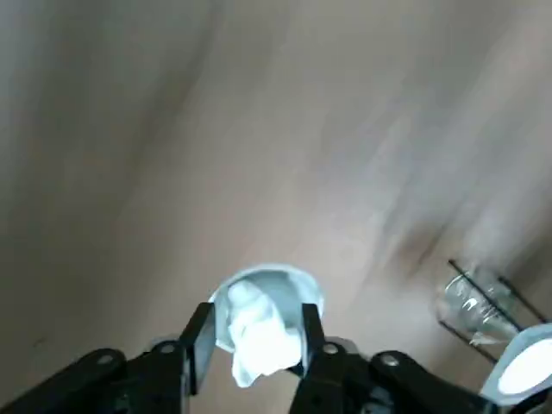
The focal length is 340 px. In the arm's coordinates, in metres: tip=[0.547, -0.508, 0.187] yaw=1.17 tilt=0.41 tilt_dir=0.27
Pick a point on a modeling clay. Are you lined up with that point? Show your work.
Modeling clay: pixel (259, 336)
Spot straight below the gripper: (259, 320)
Gap right in the picture ≈ -0.003 m
Gap up in the picture ≈ 0.007 m (measured in the arm's xy plane; from this camera angle, the point appears below the landing spot)
Picture right, in the arm's axes = (cos(yaw), sin(yaw)) = (cos(1.17), sin(1.17)) = (0.390, 0.921)
Picture up, in the arm's axes = (-sin(yaw), cos(yaw)) = (-0.921, 0.390)
Move = gap right × picture right + gap up × picture up = -0.003 × (0.390, 0.921) + 0.007 × (-0.921, 0.390) = (-0.008, 0.000) m
Target = tip + move = (0.547, -0.508) + (-0.008, 0.000) = (0.539, -0.508) m
Length of the move = √((-0.008)² + 0.000²) = 0.008 m
Lined up (within 0.02 m)? 0.008 < 0.02, so yes
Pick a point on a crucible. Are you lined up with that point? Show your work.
Crucible: pixel (293, 289)
Spot straight below the gripper: (259, 320)
Gap right in the picture ≈ 0.019 m
Gap up in the picture ≈ 0.010 m
Picture right, in the arm's axes = (cos(yaw), sin(yaw)) = (cos(1.17), sin(1.17)) = (0.390, 0.921)
Picture up, in the arm's axes = (-sin(yaw), cos(yaw)) = (-0.921, 0.390)
Move = gap right × picture right + gap up × picture up = 0.019 × (0.390, 0.921) + 0.010 × (-0.921, 0.390) = (-0.002, 0.021) m
Target = tip + move = (0.547, -0.508) + (-0.002, 0.021) = (0.545, -0.487) m
Length of the move = √((-0.002)² + 0.021²) = 0.021 m
Lined up (within 0.02 m)? 0.021 ≥ 0.02, so no
